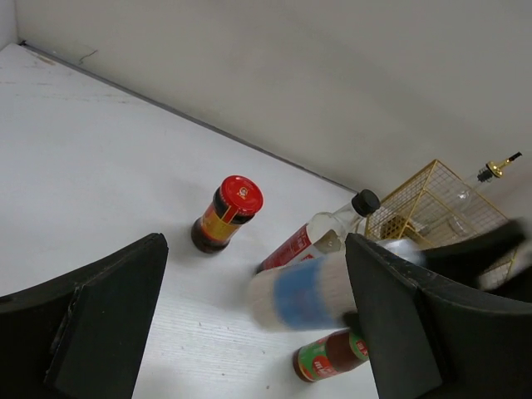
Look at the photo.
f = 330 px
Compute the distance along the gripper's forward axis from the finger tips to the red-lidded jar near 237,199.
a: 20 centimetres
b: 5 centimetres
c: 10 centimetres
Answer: a
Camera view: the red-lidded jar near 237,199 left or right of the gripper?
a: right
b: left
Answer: b
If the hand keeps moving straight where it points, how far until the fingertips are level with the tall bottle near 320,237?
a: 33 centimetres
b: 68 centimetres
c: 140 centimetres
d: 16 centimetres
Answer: d
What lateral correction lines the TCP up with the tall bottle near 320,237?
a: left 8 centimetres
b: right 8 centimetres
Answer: b
